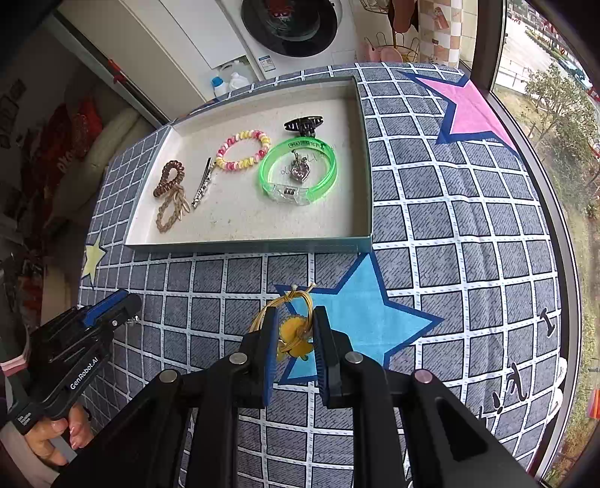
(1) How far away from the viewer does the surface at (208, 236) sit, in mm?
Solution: Close to 235 millimeters.
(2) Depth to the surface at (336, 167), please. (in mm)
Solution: I'd say 201 millimeters.
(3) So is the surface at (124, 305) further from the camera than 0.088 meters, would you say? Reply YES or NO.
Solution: YES
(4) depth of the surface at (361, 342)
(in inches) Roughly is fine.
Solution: It's about 7 inches away.
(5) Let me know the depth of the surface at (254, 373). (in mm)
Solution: That's 70 millimeters.
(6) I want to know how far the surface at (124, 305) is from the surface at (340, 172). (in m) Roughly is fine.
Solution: roughly 0.24 meters
